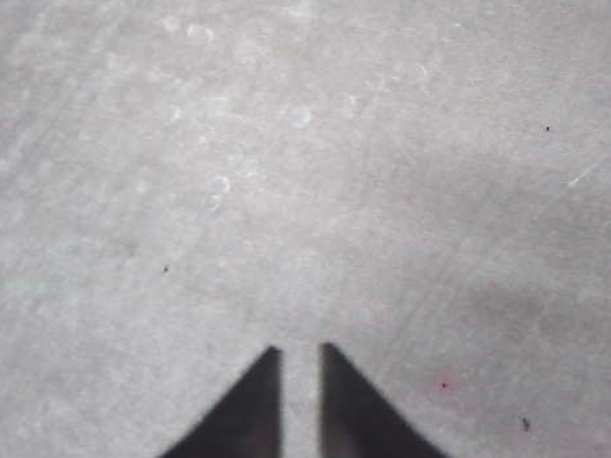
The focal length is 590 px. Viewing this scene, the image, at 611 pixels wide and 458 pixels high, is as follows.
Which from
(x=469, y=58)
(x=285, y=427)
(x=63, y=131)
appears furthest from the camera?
(x=63, y=131)

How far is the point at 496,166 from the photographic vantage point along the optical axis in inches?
12.26

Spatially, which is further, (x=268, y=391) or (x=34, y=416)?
(x=34, y=416)

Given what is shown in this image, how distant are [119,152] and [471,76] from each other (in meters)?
0.21

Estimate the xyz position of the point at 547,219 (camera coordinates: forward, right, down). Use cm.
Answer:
(29.6, 12.0, -0.5)

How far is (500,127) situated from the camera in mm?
320

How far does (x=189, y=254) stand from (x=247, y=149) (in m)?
0.07

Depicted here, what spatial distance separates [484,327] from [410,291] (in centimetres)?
3.9

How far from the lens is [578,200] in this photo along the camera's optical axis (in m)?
0.30

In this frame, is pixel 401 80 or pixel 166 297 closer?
pixel 166 297

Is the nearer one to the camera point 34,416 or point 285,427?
point 285,427

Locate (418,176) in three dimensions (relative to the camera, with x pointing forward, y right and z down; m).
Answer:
(0.318, 0.060, -0.029)

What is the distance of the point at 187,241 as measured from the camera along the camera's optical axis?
1.083 feet

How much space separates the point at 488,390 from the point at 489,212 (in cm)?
8.8

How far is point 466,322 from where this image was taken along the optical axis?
28.4 cm

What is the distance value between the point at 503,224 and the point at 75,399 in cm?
23.6

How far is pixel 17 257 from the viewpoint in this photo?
34.8 cm

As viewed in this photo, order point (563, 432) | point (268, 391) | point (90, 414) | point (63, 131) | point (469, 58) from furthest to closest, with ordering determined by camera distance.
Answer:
point (63, 131) → point (469, 58) → point (90, 414) → point (563, 432) → point (268, 391)

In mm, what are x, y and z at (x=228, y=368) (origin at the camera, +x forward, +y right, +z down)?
(298, -39, 70)

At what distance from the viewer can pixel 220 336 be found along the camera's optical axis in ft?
1.00

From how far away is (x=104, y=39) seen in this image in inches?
15.88

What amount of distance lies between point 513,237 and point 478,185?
0.03m

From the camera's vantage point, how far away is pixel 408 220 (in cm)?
30.9
